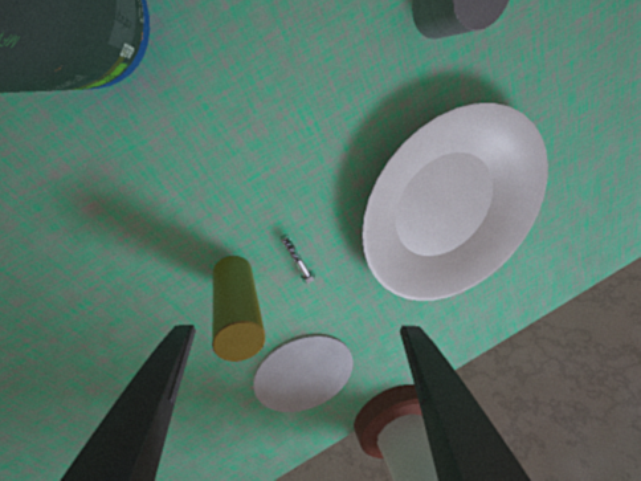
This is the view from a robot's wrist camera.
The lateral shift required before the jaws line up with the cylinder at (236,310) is three centimetres to the left.
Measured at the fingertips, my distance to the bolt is nine centimetres.
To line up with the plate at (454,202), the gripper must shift right.
